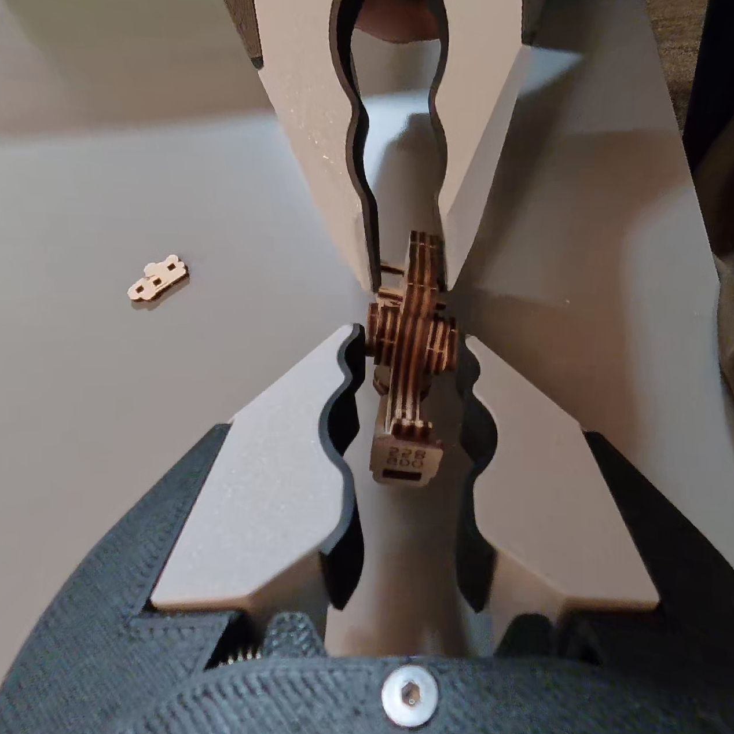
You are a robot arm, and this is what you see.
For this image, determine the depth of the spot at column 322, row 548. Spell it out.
seven centimetres

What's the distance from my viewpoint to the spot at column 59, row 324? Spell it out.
twenty-two centimetres

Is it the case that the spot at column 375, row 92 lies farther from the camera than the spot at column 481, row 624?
yes

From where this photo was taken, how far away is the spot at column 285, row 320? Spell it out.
twenty centimetres

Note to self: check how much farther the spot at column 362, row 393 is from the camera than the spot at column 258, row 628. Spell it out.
twelve centimetres

